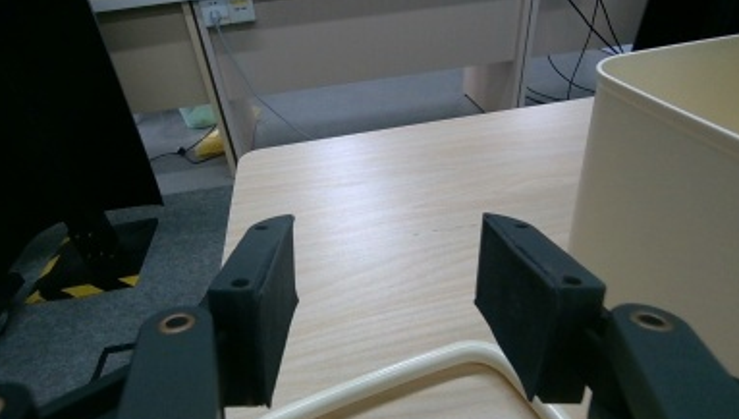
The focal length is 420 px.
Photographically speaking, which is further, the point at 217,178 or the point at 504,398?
the point at 217,178

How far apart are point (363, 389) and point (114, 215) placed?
1659 millimetres

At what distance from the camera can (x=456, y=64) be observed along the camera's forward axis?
1.678 meters

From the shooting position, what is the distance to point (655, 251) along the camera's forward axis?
18.0 centimetres

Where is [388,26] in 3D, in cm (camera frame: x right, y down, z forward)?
(6.8, -67.0, 154.1)

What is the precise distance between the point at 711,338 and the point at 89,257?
1564 millimetres

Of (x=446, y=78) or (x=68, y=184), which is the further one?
(x=446, y=78)

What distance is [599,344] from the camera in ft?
0.226

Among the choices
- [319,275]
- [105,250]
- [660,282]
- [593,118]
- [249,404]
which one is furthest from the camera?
[105,250]

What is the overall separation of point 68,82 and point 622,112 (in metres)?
1.323

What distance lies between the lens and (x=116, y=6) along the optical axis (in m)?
1.334

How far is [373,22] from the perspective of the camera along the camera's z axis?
4.996 ft

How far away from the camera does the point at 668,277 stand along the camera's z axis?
0.176m

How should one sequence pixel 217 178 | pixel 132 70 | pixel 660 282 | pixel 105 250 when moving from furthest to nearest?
1. pixel 217 178
2. pixel 132 70
3. pixel 105 250
4. pixel 660 282

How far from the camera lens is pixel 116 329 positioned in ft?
3.617

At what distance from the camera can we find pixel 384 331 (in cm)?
26.2

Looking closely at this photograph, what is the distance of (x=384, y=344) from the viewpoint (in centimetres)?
25.4

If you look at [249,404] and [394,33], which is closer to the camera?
[249,404]

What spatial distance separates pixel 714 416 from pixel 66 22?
1.344 m

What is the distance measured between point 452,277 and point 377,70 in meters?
1.457

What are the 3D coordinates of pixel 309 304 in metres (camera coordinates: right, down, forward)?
(-0.041, 0.065, 0.285)

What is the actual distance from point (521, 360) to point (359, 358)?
178mm

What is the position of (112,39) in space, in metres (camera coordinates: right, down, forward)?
(-0.883, -0.584, 1.403)
